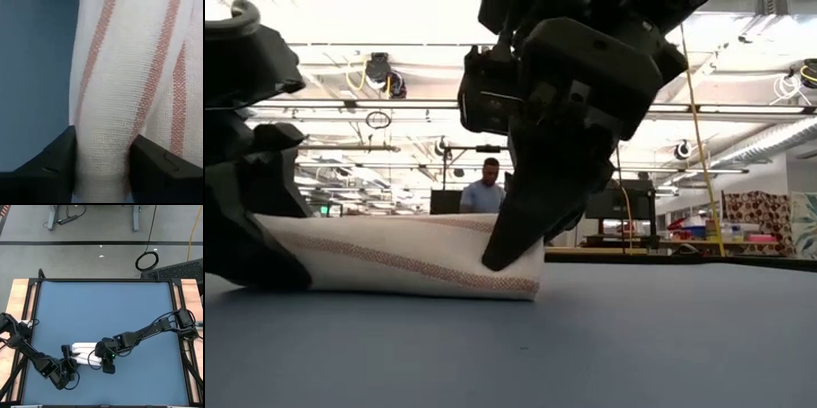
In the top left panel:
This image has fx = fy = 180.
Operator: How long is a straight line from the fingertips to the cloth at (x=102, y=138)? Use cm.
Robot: Looks like 2.8 centimeters.
